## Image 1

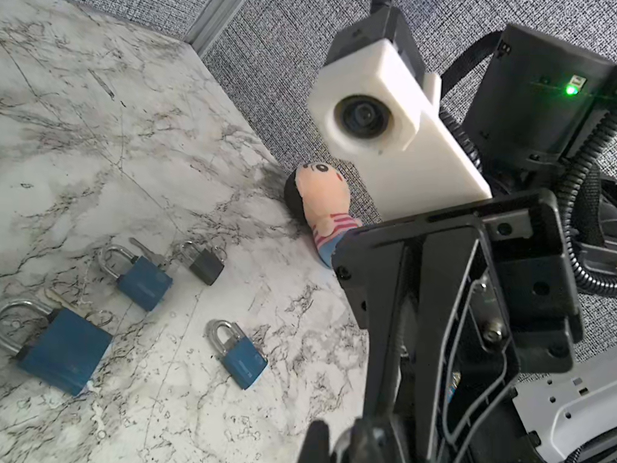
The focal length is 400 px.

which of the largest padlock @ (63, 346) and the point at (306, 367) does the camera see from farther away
the point at (306, 367)
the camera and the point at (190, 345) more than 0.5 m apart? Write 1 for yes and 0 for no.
0
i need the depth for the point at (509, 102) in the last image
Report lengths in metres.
about 0.205 m
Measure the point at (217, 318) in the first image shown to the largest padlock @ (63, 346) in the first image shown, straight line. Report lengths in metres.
about 0.150 m
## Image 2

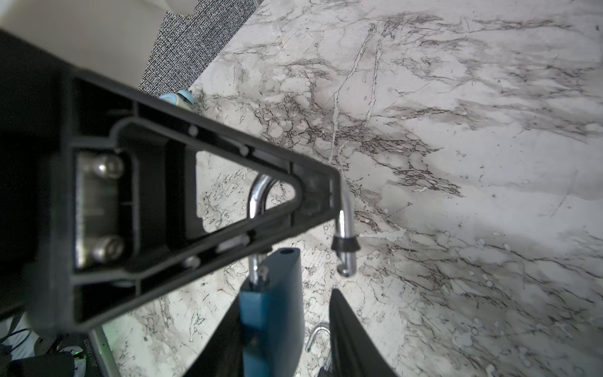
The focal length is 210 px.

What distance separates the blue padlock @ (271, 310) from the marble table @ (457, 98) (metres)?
about 0.322 m
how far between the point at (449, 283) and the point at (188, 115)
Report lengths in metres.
about 0.245 m
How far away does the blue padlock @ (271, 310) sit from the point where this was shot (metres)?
about 0.076 m
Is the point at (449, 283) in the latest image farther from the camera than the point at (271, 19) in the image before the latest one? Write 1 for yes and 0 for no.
0
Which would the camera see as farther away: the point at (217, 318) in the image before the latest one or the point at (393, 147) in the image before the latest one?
the point at (217, 318) in the image before the latest one
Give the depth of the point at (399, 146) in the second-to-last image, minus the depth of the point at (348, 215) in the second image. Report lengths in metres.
0.072 m
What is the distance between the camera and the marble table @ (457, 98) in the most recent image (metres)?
about 0.267 m
